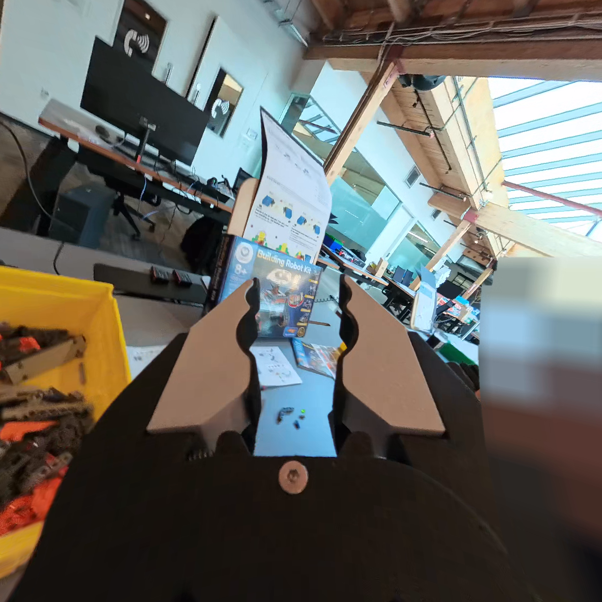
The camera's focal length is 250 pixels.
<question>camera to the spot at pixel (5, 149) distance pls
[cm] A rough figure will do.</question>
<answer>Roughly 234 cm.</answer>
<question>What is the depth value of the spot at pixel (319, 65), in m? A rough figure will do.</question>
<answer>Its depth is about 3.85 m.</answer>
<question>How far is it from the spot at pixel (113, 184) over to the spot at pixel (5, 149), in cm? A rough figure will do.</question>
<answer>My estimate is 151 cm.</answer>
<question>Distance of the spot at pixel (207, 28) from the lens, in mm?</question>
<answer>3339 mm.</answer>
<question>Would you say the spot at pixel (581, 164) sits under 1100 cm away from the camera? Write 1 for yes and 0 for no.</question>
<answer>1</answer>
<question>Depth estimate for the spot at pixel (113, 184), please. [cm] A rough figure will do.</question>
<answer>Its depth is about 189 cm.</answer>
